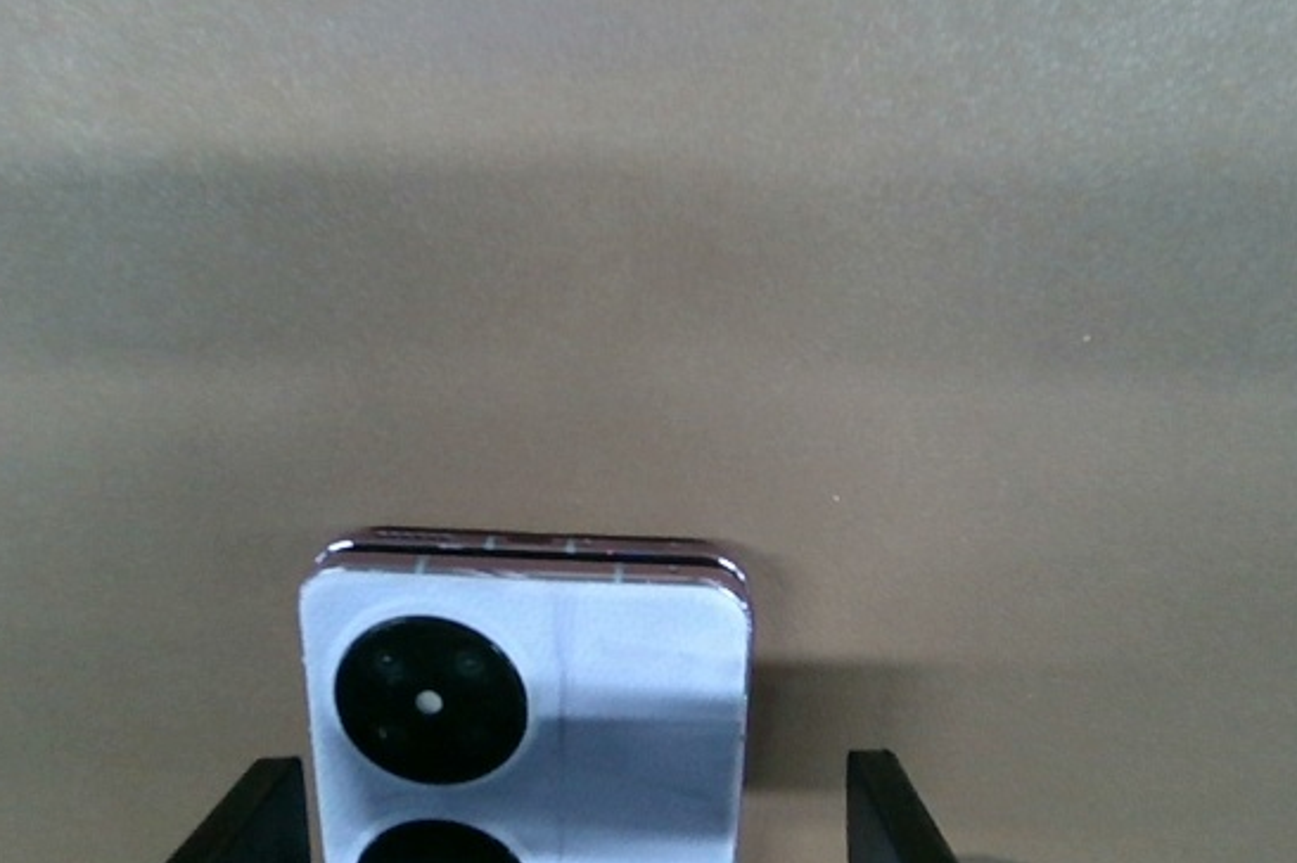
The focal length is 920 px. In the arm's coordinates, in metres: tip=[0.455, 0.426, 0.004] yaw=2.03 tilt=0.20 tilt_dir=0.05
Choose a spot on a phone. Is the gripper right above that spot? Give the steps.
Phone: at (529, 698)
Where the gripper would land: (578, 769)
Error right in the picture ≈ -0.005 m
Error up in the picture ≈ 0.025 m
Picture right, in the arm's axes = (cos(yaw), sin(yaw)) = (cos(2.03), sin(2.03)) = (-0.443, 0.896)
Picture up, in the arm's axes = (-sin(yaw), cos(yaw)) = (-0.896, -0.443)
Move = error right × picture right + error up × picture up = -0.005 × (-0.443, 0.896) + 0.025 × (-0.896, -0.443) = (-0.020, -0.016) m
New position = tip + move = (0.455, 0.426) + (-0.020, -0.016) = (0.435, 0.410) m
Length of the move = √((-0.020)² + (-0.016)²) = 0.026 m
Lined up (within 0.02 m)? 0.026 ≥ 0.02, so no
